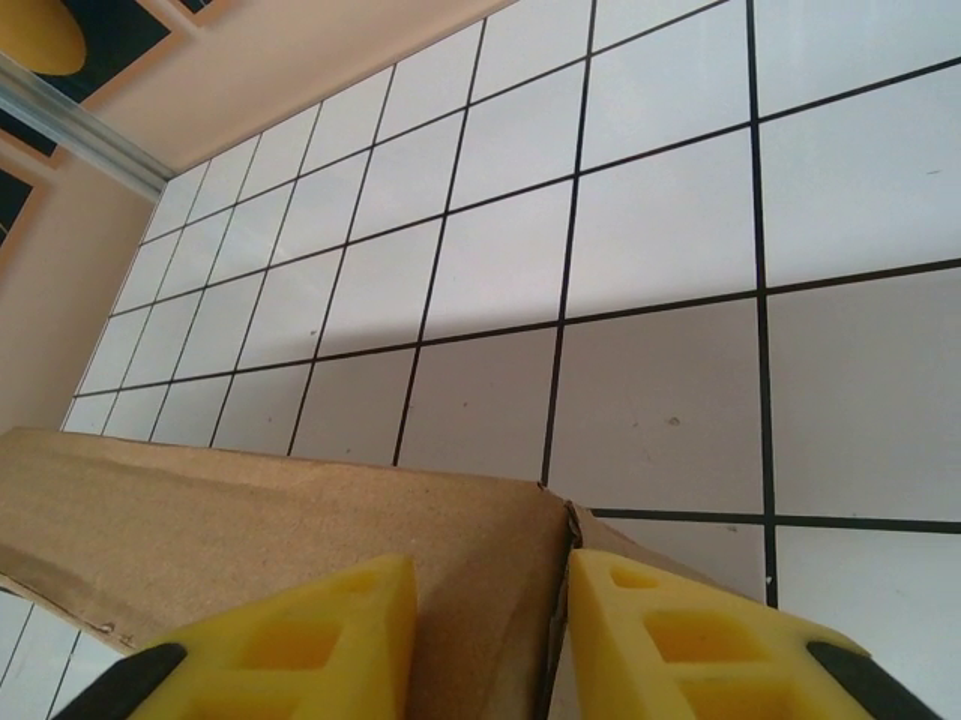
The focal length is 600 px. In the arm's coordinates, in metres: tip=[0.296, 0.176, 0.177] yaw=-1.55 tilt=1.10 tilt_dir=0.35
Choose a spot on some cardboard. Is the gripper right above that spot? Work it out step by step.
Cardboard: pixel (135, 539)
Where the gripper would land: (505, 588)
Offset right in the image ≈ -0.122 m
Offset up in the image ≈ 0.027 m
Image right, in the arm's axes = (cos(yaw), sin(yaw)) = (cos(-1.55), sin(-1.55)) = (0.021, -1.000)
Image up, in the arm's axes = (-sin(yaw), cos(yaw)) = (1.000, 0.021)
Move = offset right × image right + offset up × image up = -0.122 × (0.021, -1.000) + 0.027 × (1.000, 0.021) = (0.024, 0.123) m
Goal = tip + move = (0.296, 0.176) + (0.024, 0.123) = (0.320, 0.299) m
Distance to move = √(0.024² + 0.123²) = 0.125 m
Lined up (within 0.02 m)? 0.125 ≥ 0.02, so no
